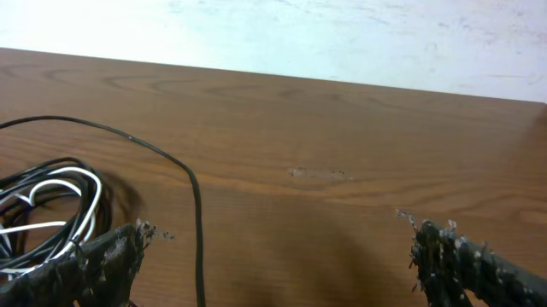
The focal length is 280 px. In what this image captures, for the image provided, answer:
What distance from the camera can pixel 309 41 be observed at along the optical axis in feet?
1.780

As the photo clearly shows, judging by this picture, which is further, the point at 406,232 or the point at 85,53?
the point at 85,53

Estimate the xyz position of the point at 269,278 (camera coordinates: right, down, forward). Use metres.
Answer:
(-0.001, 0.108, 0.235)

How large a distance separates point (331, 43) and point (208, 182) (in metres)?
0.384

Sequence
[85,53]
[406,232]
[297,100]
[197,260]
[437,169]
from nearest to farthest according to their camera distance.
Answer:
[197,260] < [406,232] < [437,169] < [297,100] < [85,53]

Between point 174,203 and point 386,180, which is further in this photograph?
point 386,180

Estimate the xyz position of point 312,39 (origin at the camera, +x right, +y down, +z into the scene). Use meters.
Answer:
(0.081, -0.221, 0.540)

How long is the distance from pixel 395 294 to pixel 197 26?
1.771 feet

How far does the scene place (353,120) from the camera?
459 millimetres

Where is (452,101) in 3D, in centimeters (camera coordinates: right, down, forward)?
(36.4, -10.3, 55.2)

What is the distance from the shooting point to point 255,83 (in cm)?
54.2

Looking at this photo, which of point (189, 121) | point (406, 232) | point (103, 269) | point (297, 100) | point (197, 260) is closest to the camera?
point (103, 269)

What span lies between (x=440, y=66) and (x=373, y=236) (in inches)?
17.65

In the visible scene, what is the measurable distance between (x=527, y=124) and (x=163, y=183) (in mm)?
618

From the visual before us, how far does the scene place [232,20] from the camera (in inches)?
20.81

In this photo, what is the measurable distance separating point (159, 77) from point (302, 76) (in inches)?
11.34

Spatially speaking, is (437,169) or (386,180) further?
(437,169)

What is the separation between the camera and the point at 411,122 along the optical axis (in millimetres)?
468

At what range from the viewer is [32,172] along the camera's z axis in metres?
0.276

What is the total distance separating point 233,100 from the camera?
48.1cm

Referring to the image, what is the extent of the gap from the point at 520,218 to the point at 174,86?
0.534 meters

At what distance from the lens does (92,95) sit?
1.499 feet

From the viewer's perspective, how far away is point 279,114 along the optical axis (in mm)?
453
